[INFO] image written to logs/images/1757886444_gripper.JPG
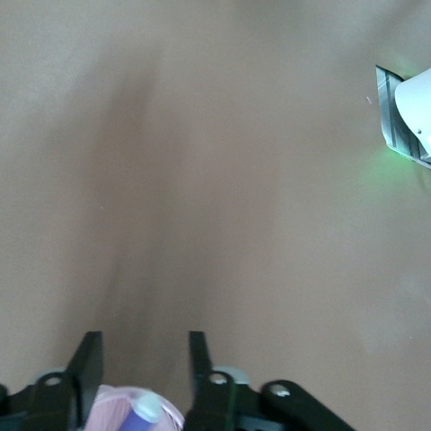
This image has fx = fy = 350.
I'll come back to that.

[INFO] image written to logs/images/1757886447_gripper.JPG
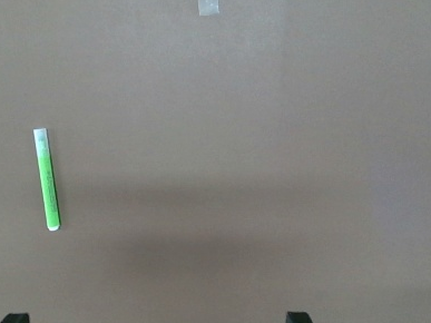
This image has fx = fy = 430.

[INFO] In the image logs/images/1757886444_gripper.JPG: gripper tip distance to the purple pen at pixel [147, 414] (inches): 2.5
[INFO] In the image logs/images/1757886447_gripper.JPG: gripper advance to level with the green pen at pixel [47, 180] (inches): 15.0
